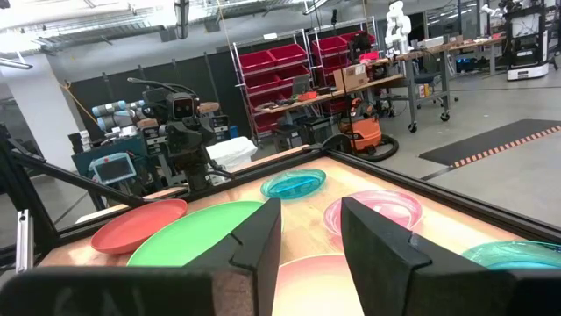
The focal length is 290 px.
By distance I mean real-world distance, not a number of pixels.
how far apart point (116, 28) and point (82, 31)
about 0.47 m
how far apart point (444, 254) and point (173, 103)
about 0.58 m
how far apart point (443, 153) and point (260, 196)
about 2.72 m
